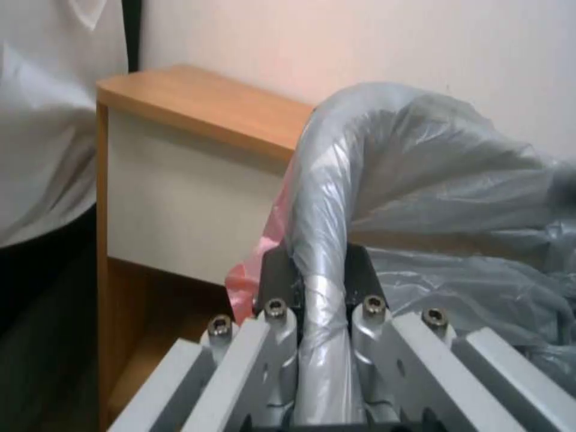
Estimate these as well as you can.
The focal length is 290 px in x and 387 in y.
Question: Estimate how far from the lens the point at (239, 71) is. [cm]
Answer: Roughly 62.0 cm

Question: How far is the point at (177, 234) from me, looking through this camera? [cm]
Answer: Roughly 38.2 cm

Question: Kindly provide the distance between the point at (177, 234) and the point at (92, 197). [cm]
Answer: Roughly 15.9 cm

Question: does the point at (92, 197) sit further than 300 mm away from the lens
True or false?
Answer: True

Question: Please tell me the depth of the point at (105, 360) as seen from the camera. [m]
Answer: Roughly 0.445 m

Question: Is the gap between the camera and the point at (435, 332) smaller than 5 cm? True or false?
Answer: False

